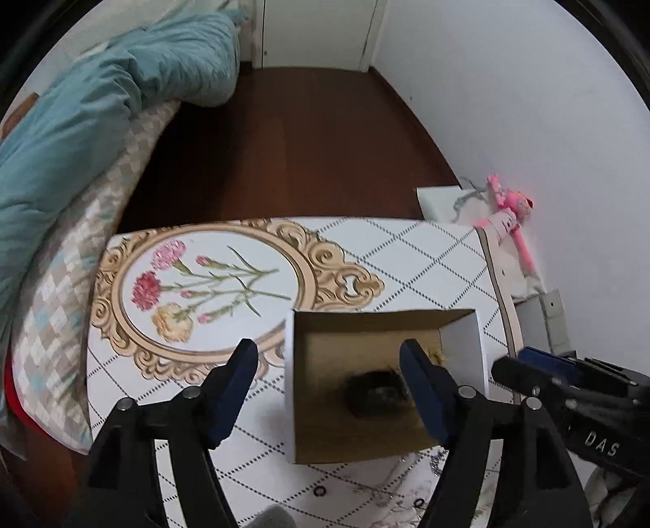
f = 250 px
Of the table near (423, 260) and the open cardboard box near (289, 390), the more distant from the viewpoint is the table.
